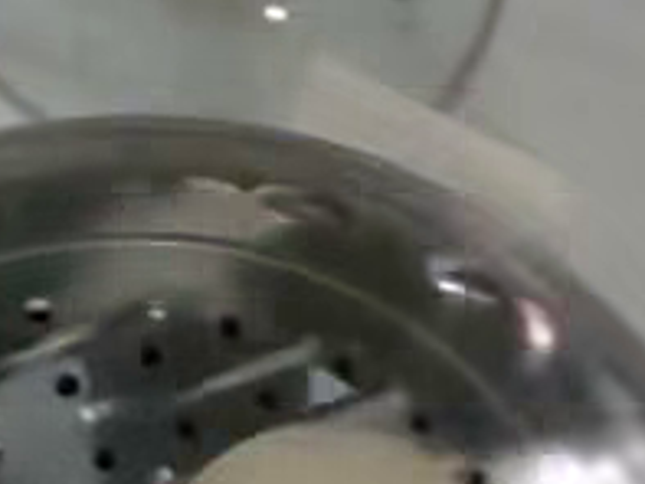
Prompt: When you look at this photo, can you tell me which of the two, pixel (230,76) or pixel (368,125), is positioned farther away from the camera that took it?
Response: Pixel (230,76).

